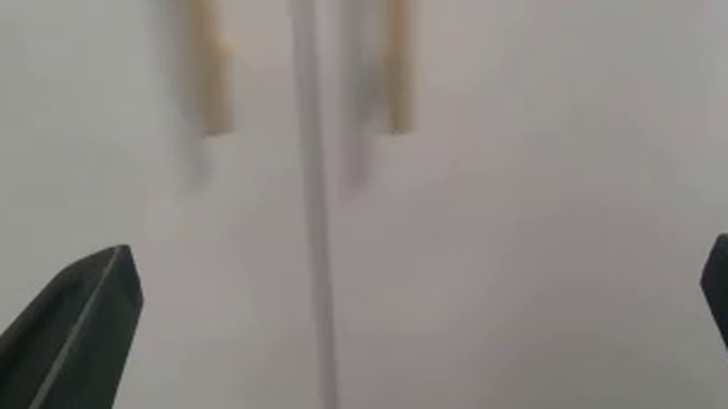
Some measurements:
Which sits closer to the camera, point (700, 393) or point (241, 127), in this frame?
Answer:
point (241, 127)
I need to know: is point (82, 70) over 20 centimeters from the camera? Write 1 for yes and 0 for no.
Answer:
1
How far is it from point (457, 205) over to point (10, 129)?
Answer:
21.5 centimeters
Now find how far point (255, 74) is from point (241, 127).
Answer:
2.7 centimeters
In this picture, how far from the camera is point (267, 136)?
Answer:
36.6 centimeters
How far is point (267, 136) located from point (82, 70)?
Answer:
8.5 centimeters
